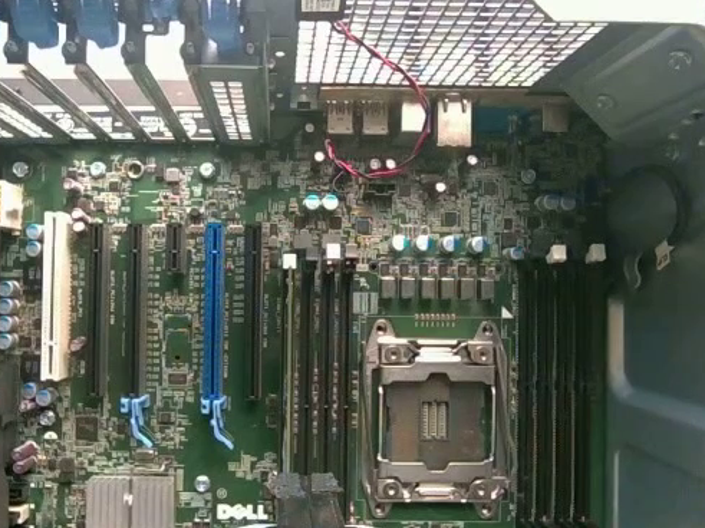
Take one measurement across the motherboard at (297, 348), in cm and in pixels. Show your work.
True size ≈ 30.8 cm
Endpoints: (5, 350), (585, 348)
Size in pixels = √((585 - 5)² + (350 - 348)²) = 580 px
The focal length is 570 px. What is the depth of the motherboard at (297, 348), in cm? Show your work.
Distance = focal length · true size / size in pixels = 570 · 30.8 / 580 = 30.3 cm
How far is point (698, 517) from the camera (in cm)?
23.4
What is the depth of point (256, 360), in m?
0.294
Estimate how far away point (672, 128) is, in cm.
23.0
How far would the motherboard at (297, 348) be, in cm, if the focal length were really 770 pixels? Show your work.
Distance = focal length · true size / size in pixels = 770 · 30.8 / 580 = 40.9 cm
